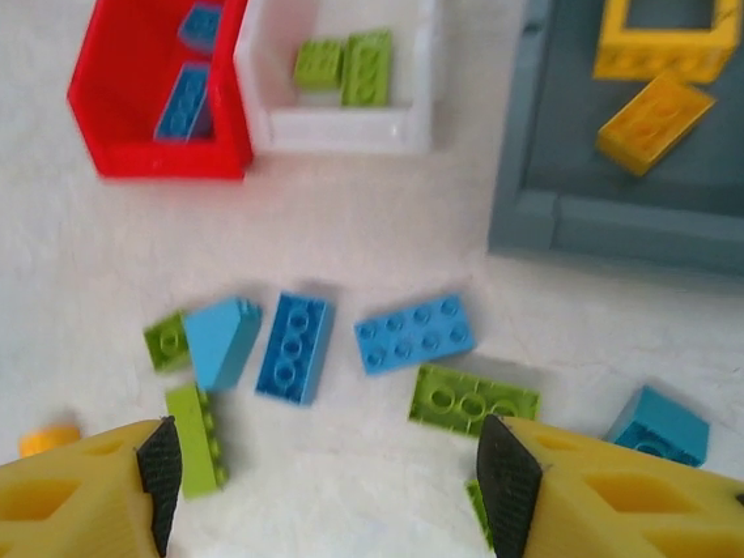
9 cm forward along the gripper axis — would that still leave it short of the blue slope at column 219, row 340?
Yes
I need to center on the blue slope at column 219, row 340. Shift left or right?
Left
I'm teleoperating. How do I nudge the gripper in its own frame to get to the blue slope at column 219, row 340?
6.4 cm left; 11.4 cm down; 18.9 cm forward
